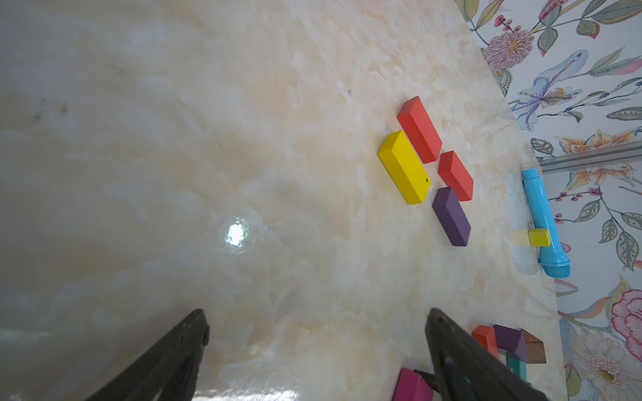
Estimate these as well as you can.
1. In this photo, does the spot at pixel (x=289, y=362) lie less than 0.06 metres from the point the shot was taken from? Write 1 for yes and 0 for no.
0
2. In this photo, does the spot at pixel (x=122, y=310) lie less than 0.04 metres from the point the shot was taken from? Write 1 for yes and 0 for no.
0
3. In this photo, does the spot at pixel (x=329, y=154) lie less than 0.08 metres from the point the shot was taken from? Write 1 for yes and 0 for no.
0
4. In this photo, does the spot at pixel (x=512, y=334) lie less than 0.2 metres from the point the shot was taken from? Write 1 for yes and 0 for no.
0
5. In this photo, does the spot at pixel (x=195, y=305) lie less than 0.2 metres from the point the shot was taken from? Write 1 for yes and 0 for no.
1
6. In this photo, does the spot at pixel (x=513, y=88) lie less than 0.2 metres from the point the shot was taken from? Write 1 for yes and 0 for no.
0
